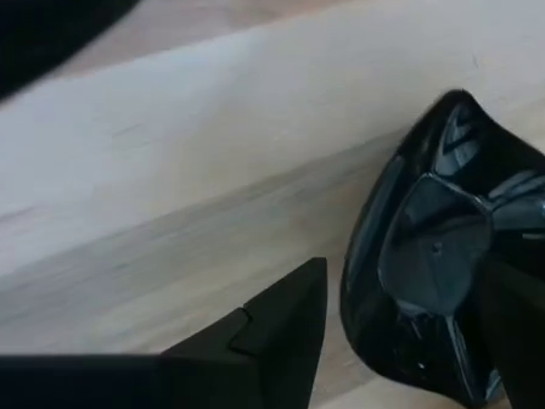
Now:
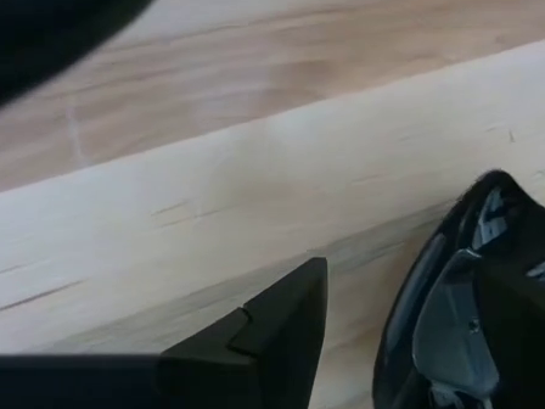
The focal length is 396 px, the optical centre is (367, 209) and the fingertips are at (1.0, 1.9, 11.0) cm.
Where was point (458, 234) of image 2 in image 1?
[417, 154]
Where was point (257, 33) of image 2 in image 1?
out of view
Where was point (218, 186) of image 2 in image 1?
[174, 110]
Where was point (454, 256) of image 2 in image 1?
[417, 180]
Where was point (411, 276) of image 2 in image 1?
[373, 200]
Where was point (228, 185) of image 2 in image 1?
[184, 109]
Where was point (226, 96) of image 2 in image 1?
[177, 14]
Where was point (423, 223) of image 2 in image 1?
[388, 147]
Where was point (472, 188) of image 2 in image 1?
[432, 108]
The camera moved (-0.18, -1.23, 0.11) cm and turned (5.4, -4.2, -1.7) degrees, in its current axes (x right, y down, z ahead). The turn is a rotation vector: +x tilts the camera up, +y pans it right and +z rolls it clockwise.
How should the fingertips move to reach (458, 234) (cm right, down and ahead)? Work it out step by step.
Same point in image 1: (417, 154)
Lens distortion: small
Corrected for the turn = (417, 154) rotated by (-5.4, 4.2, 1.7) degrees = (447, 193)
Parallax in y = 193 - 234 = -41 px
Pixels from centre = 193 - 209 = -16 px
Depth = (focal length * move down - pixels from centre * move ahead) / parallax = (396 * (-1.23) - (-16) * 0.11) / (-41) = (-487.08 - (-1.76)) / (-41) = -485.32 / (-41) = 11.8 cm
Right of the camera = (x - centre x) * depth / focal length = (458 - 367) * 11.8 / 396 = 2.7 cm
Down from the camera = (y - centre y) * depth / focal length = (234 - 209) * 11.8 / 396 = 0.7 cm
From the fingertips = (right, down, depth) - fingertips = (2.7, 0.7, 11.8) - (1.0, 1.9, 11.0) = (1.7, -1.2, 0.8) cm
Would the fingertips close on that exact spot? maybe
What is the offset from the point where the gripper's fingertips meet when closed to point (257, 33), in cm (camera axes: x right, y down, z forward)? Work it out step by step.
Same point in image 1: out of view, so can't triangulate
Depth: about 11.8 cm
Right of the camera = (x - centre x) * depth / focal length = (257 - 367) * 11.8 / 396 = -3.3 cm
Down from the camera = (y - centre y) * depth / focal length = (33 - 209) * 11.8 / 396 = -5.2 cm
From the fingertips = (right, down, depth) - fingertips = (-3.3, -5.2, 11.8) - (1.0, 1.9, 11.0) = (-4.3, -7.1, 0.8) cm
Would the fingertips close on that exact spot? no
